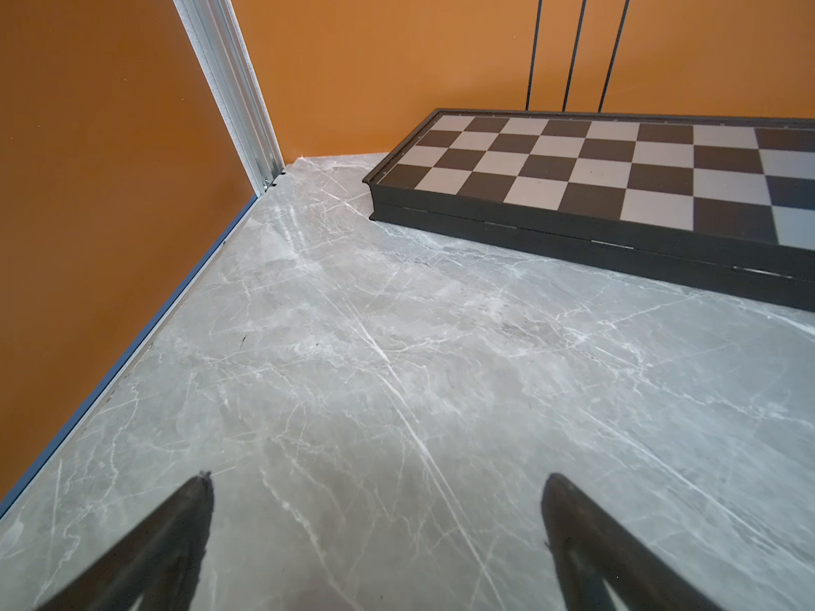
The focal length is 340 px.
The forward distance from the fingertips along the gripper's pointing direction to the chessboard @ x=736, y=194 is 15.2 cm.
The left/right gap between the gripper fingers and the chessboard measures 22.0 cm right.
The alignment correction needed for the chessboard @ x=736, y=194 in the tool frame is 22.0 cm right and 4.8 cm up.
